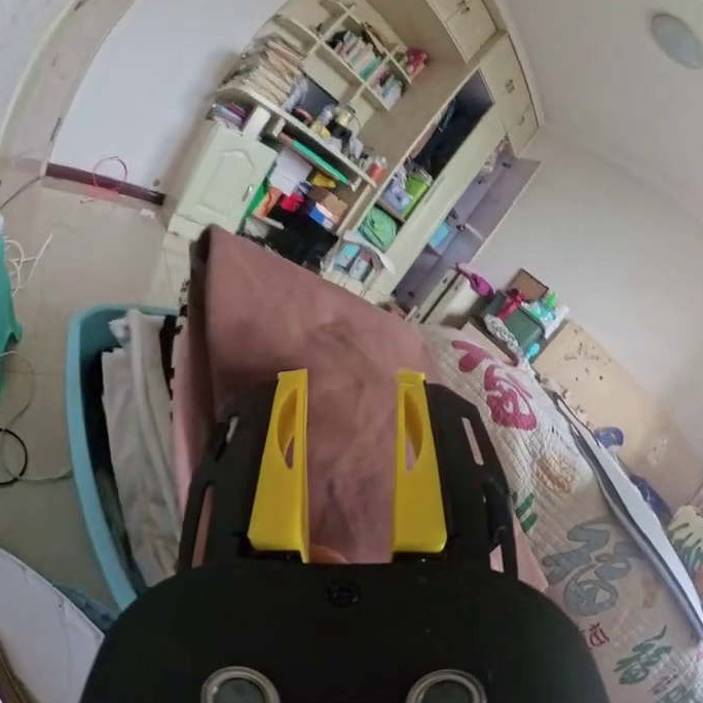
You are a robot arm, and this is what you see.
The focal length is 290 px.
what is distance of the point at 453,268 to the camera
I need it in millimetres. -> 3187 mm
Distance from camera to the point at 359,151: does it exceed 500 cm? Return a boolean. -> False
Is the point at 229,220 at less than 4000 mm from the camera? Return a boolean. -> True
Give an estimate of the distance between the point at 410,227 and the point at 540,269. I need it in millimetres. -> 1642 mm
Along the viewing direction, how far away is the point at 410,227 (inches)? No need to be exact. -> 120 in
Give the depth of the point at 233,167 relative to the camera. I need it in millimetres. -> 1638 mm
